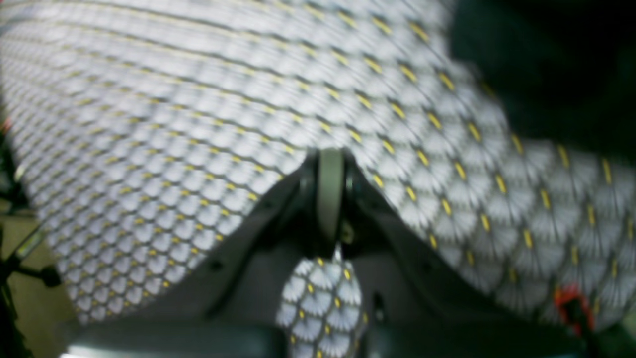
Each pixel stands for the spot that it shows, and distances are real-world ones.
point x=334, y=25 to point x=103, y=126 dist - 12 inches.
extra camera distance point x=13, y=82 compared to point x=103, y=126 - 2 inches.
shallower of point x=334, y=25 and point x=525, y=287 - Point x=525, y=287.
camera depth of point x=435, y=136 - 8 inches.
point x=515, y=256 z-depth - 7 inches.
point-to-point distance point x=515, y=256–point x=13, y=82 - 25 inches.
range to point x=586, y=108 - 6 inches.
